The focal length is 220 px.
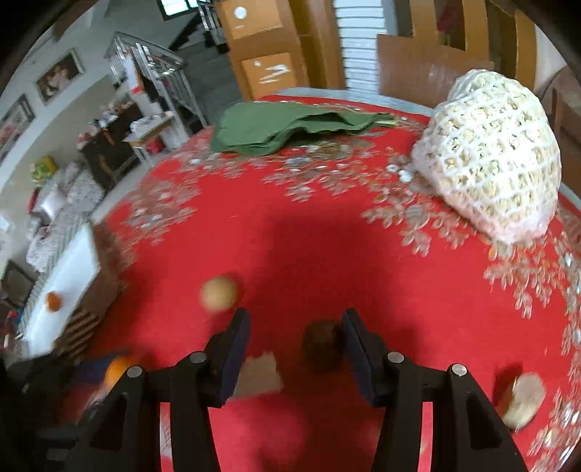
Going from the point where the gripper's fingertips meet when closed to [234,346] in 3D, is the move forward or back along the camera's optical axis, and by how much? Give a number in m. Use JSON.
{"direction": "back", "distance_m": 0.050}

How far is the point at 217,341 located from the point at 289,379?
5.8 cm

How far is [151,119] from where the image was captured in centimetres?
181.5

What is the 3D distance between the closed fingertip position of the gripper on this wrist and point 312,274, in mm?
34

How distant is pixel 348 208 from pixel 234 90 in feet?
8.404

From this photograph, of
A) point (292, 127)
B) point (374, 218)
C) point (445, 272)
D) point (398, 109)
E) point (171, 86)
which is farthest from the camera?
point (171, 86)

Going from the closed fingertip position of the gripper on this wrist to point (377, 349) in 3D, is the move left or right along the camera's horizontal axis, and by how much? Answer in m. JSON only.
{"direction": "right", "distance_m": 0.033}

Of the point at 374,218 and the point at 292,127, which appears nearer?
the point at 374,218

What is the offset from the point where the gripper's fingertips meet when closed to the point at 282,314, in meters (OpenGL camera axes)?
(-0.007, 0.001, -0.008)

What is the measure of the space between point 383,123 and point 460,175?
163mm

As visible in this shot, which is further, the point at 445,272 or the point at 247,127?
the point at 247,127

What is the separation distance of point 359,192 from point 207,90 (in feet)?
8.050

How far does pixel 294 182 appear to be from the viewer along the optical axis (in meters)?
0.203

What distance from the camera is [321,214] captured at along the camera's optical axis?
0.175 m

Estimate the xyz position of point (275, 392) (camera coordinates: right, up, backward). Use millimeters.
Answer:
(-10, -77, -112)

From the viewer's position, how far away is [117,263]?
201mm

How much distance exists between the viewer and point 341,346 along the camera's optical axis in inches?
4.27

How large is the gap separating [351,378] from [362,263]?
0.244 feet

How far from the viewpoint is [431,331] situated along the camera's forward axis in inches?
4.36

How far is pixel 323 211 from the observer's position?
0.176m

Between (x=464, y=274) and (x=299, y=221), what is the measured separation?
133 mm

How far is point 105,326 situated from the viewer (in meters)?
0.158

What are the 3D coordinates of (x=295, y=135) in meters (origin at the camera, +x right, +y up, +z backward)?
(0.004, 0.154, -0.253)

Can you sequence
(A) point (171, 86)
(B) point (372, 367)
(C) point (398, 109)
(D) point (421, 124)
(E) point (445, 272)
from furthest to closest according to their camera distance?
(A) point (171, 86) > (C) point (398, 109) > (D) point (421, 124) > (E) point (445, 272) > (B) point (372, 367)

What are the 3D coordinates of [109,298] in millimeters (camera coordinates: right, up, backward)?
(-178, -39, -161)

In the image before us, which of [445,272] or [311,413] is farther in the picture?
[445,272]

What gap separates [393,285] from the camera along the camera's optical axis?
0.433ft
